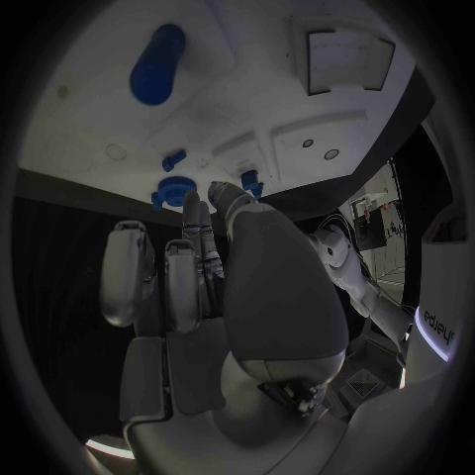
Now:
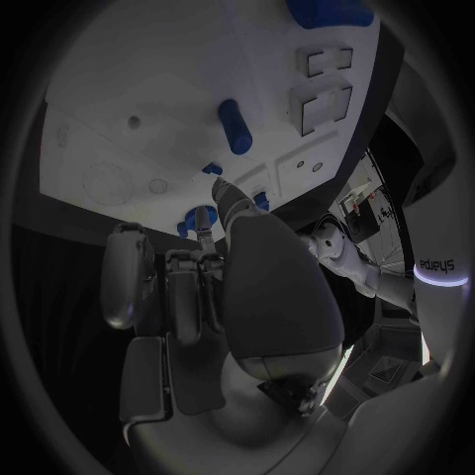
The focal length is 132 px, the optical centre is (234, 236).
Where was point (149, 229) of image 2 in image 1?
[122, 196]
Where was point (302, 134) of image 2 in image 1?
[309, 91]
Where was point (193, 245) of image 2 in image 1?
[178, 216]
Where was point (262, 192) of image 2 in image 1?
[253, 170]
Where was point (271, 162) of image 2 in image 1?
[264, 132]
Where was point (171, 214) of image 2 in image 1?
[141, 182]
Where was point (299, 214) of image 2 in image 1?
[303, 205]
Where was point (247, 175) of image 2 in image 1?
[228, 144]
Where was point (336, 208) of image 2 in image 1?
[347, 208]
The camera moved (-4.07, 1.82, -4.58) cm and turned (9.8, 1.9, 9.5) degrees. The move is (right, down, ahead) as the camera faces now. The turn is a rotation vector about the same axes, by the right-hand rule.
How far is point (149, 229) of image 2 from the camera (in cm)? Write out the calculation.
Match in image 1: (122, 196)
Lens distortion: too large to triangulate
Depth ≈ 21.2 cm
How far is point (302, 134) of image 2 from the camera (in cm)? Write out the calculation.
Match in image 1: (309, 91)
Lens distortion: too large to triangulate
Depth ≈ 11.9 cm
